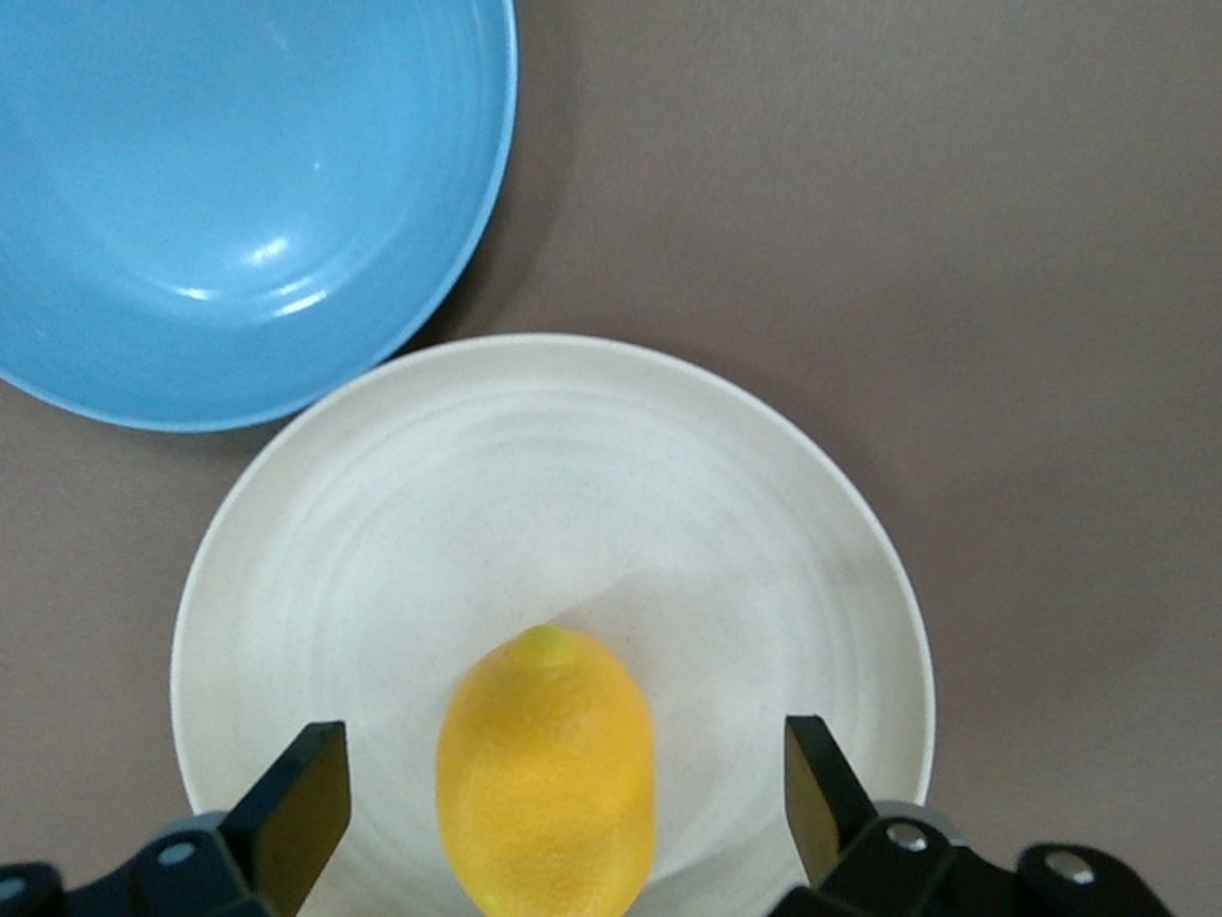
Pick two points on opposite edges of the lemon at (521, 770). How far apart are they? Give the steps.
True size ≈ 5.9 cm
Edges: (436, 770), (653, 770)
Size in pixels = 653 - 436 = 217 px
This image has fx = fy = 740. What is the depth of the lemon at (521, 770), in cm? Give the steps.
Depth = focal length * true size / size in pixels = 740 * 5.9 / 217 = 20.1 cm
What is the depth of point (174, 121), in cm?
22.4
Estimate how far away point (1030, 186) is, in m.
0.22
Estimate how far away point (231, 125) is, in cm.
22.4
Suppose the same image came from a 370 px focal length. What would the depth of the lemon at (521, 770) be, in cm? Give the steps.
Depth = focal length * true size / size in pixels = 370 * 5.9 / 217 = 10.1 cm
